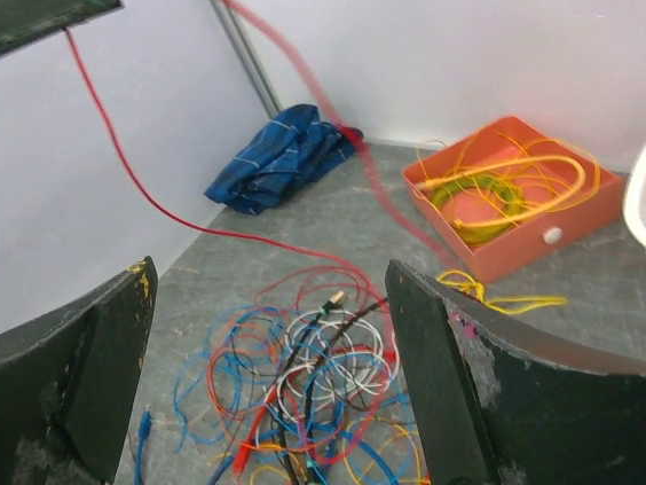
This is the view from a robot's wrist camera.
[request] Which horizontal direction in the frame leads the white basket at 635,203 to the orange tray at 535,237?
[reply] Left.
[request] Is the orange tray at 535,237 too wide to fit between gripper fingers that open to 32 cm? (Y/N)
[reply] N.
